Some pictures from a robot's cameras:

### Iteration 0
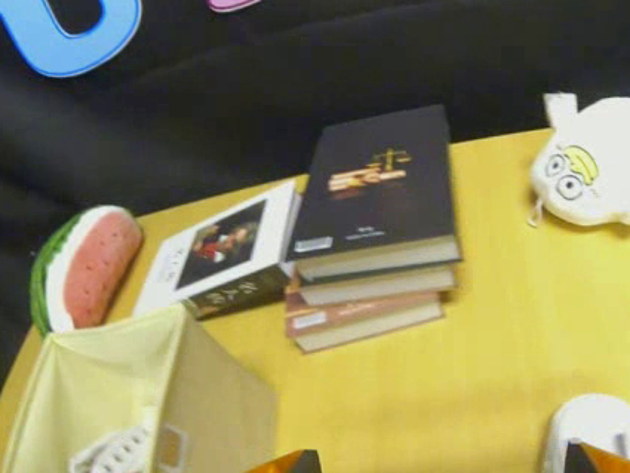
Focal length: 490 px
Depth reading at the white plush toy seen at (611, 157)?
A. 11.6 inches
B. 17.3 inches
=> B
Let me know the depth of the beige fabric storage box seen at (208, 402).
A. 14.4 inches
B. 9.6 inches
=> A
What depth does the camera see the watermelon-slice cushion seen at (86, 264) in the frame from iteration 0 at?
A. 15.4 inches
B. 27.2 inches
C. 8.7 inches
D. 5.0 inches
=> B

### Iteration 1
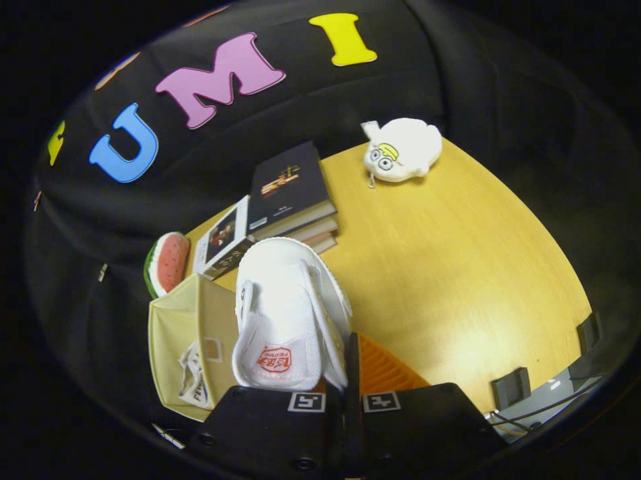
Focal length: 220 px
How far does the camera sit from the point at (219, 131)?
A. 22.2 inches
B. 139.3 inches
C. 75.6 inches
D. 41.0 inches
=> A

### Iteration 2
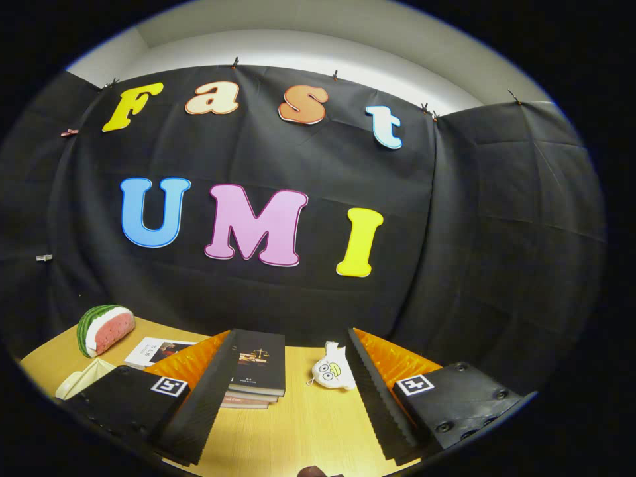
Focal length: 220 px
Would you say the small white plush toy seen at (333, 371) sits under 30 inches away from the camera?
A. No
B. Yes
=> B
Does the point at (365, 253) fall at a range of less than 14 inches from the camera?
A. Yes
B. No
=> B
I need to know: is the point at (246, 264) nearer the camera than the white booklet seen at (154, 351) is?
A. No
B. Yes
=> A
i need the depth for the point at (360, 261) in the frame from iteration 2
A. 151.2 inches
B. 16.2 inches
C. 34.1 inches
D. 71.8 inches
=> C
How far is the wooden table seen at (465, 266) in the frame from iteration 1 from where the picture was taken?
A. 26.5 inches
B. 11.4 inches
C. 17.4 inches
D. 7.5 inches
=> B
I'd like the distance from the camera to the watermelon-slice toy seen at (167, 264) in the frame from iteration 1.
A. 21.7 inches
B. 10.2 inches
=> A
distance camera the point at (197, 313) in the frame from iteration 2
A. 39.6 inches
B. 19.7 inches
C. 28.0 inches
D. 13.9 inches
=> C
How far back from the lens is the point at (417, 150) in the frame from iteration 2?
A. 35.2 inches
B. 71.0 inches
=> A
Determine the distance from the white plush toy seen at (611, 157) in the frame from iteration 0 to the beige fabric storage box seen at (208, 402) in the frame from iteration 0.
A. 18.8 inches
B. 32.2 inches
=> A
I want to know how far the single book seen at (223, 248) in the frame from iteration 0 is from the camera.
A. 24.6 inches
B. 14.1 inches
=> A
